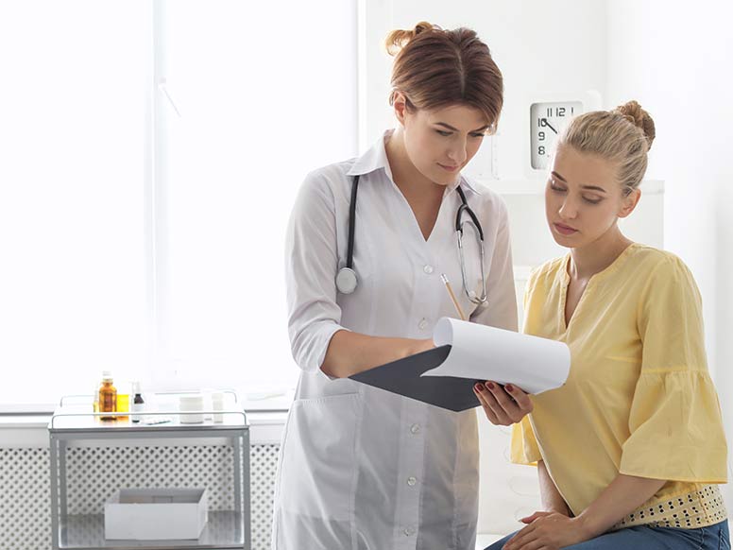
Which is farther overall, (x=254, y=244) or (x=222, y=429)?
(x=254, y=244)

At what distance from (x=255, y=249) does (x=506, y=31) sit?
3.70 ft

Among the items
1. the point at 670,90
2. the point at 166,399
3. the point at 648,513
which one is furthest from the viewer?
the point at 166,399

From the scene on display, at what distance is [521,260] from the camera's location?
233cm

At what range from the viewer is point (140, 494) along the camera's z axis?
8.89ft

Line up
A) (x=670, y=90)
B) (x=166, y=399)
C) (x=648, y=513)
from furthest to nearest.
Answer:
1. (x=166, y=399)
2. (x=670, y=90)
3. (x=648, y=513)

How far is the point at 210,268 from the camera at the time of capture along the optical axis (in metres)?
3.17

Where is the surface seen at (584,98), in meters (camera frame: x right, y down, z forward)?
(0.55, -0.44, 2.27)

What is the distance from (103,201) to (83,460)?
889 millimetres

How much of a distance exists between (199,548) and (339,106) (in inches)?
61.1

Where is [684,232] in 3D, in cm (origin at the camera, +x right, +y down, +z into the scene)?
(78, -10, 224)

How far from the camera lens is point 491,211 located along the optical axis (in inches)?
62.9

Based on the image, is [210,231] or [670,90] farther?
[210,231]

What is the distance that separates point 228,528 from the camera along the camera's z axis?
2.74 m

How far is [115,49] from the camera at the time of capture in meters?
3.12

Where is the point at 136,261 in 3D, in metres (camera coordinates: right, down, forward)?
(-0.81, -0.05, 3.15)

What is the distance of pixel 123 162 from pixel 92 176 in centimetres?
12

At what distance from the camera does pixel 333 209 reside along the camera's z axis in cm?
151

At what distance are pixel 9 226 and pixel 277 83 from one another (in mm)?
1054

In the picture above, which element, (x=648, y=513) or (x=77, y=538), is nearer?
(x=648, y=513)

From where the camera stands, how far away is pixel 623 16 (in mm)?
2771

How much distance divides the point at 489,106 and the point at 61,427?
67.2 inches

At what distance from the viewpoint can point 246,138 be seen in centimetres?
315
